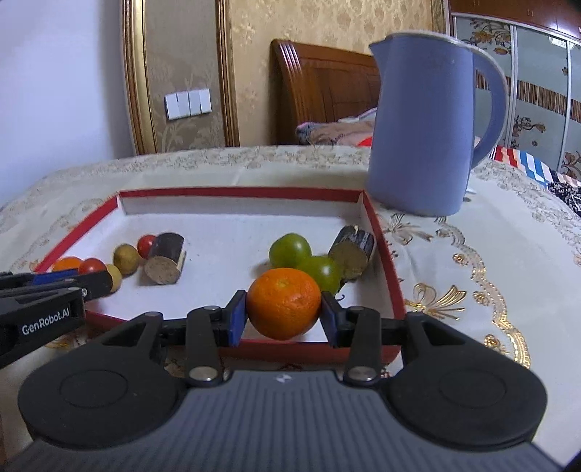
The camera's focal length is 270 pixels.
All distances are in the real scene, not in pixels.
| d(the point at [303, 133], the point at [242, 410]) | 1133 millimeters |
| camera-to-point at [378, 85] distance | 1445 millimeters |
| lens-to-point at [242, 410] distance | 45 millimeters |
| depth reading for the point at [72, 245] | 239 millimeters |
| the point at [114, 245] distance from viewpoint | 274 millimeters |
| farther object (the point at [303, 133] | the point at [161, 310]) | the point at [303, 133] |
| the point at [295, 28] to the point at [72, 245] dist | 1328 millimeters |
| depth at the point at [295, 28] | 1056 millimeters |
